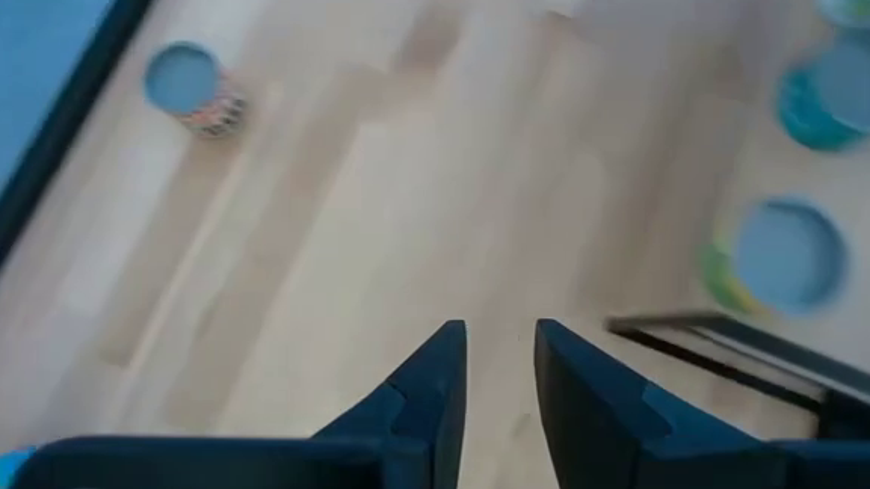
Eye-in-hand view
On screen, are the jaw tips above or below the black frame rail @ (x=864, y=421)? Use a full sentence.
The jaw tips appear above the black frame rail @ (x=864, y=421) in the image.
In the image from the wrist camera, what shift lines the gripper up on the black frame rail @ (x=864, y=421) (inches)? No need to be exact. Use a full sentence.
The gripper is lined up with the black frame rail @ (x=864, y=421) once it moves 13 in right and 8 in down.
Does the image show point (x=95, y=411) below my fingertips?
Yes.
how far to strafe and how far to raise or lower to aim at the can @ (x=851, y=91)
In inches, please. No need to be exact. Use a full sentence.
In its own frame, the gripper should go toward the can @ (x=851, y=91) by 9 in right and 2 in up.
